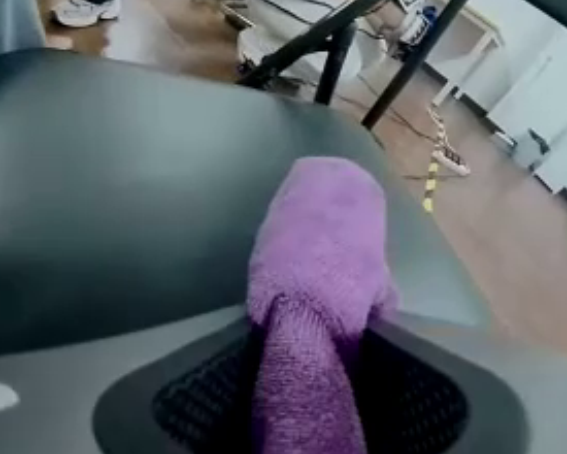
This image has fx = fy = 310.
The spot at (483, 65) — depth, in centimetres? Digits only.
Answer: 227.8
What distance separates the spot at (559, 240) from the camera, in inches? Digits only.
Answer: 62.3
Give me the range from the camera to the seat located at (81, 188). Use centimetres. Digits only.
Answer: 15.3
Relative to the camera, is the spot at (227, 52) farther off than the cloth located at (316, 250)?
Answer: yes
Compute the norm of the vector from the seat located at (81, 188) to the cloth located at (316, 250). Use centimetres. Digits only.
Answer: 13.2
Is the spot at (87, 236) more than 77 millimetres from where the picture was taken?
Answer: yes
